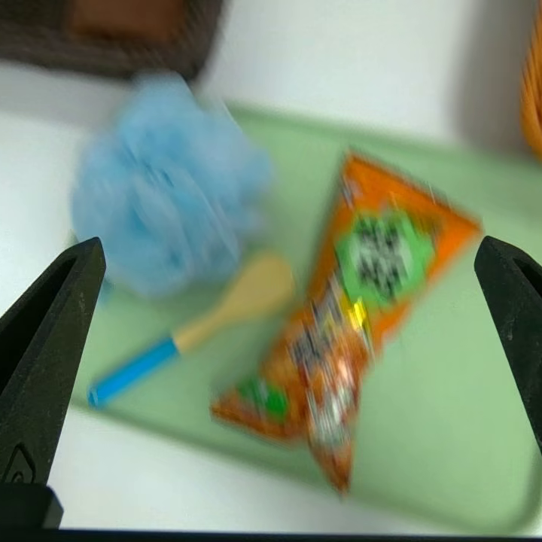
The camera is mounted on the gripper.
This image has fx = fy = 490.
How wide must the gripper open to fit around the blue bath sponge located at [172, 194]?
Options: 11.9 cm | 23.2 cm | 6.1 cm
11.9 cm
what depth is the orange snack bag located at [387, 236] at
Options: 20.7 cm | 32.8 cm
32.8 cm
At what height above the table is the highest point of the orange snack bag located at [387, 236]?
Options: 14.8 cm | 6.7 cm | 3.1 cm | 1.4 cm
6.7 cm
